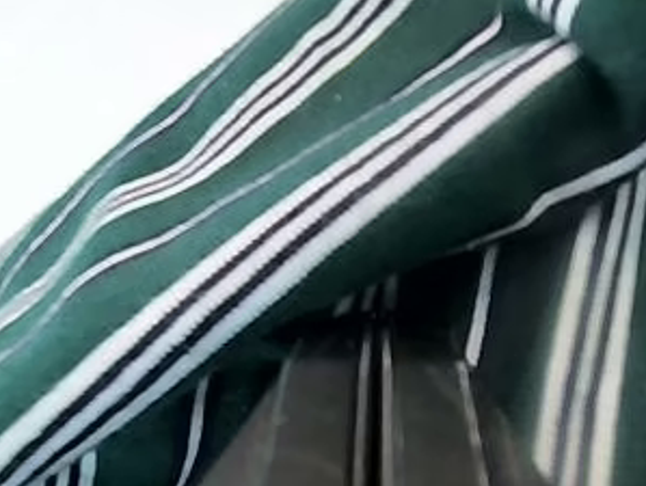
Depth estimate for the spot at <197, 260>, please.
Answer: The estimated depth of the spot at <197, 260> from the camera is 8.1 cm.
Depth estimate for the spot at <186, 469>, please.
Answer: The estimated depth of the spot at <186, 469> from the camera is 9.7 cm.
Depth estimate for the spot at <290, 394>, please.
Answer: The estimated depth of the spot at <290, 394> from the camera is 6.9 cm.
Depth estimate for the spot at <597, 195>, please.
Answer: The estimated depth of the spot at <597, 195> from the camera is 8.8 cm.
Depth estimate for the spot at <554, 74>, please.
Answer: The estimated depth of the spot at <554, 74> from the camera is 8.2 cm.
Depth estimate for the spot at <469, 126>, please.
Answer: The estimated depth of the spot at <469, 126> from the camera is 7.9 cm.
